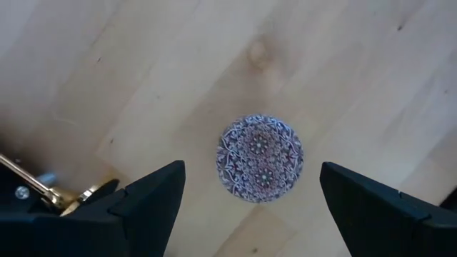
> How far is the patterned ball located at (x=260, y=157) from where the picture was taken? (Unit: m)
0.16 metres.
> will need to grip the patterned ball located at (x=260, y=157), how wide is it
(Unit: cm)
6 centimetres.
